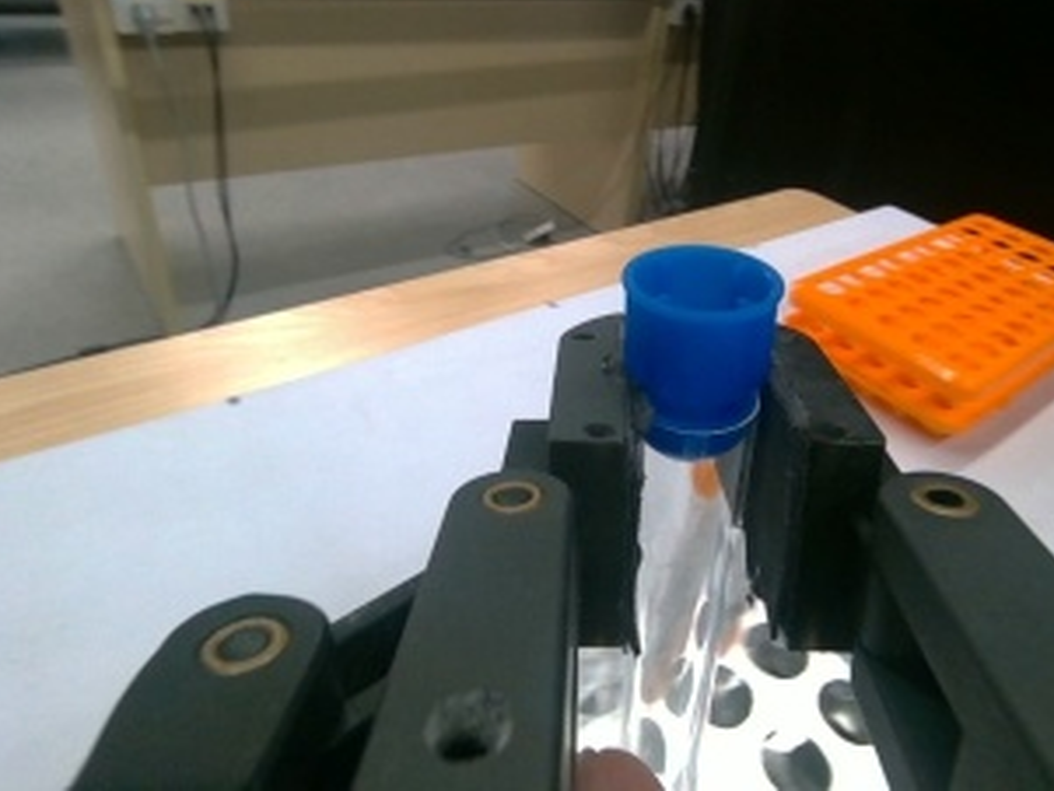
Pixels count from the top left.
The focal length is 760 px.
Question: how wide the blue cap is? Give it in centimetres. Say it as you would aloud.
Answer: two centimetres

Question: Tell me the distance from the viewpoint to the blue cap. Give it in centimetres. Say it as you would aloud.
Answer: nine centimetres

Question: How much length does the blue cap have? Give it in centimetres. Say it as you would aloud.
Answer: three centimetres

